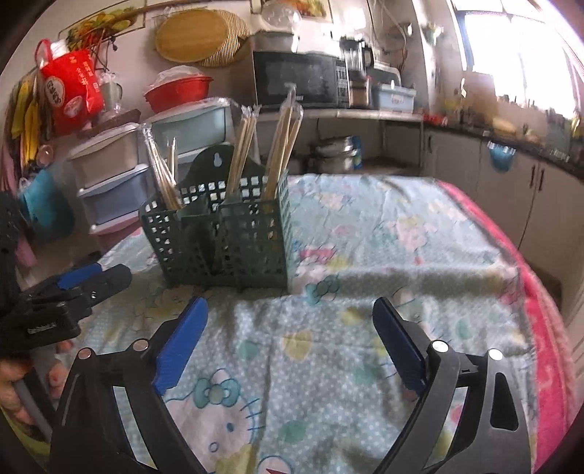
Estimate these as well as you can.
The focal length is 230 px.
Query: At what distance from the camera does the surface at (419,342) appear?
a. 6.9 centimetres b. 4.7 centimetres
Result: a
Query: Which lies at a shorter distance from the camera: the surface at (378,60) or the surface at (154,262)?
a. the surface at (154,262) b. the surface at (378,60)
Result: a
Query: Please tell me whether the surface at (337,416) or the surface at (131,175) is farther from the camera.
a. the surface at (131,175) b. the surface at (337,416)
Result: a
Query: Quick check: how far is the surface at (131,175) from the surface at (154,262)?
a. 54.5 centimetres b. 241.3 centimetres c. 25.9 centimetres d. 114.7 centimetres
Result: a
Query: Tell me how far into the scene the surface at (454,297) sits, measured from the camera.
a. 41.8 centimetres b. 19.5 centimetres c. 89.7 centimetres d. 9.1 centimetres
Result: b
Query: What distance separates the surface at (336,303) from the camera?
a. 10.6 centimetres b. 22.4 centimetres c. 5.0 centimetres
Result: b
